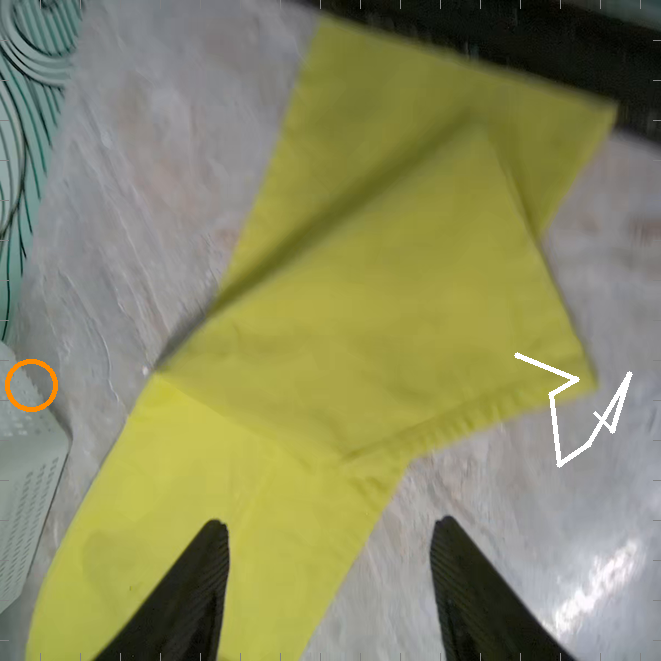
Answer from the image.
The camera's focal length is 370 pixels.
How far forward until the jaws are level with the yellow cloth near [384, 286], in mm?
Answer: 163 millimetres
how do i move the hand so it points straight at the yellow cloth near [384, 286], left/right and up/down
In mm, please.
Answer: 40 millimetres to the right and 3 millimetres up
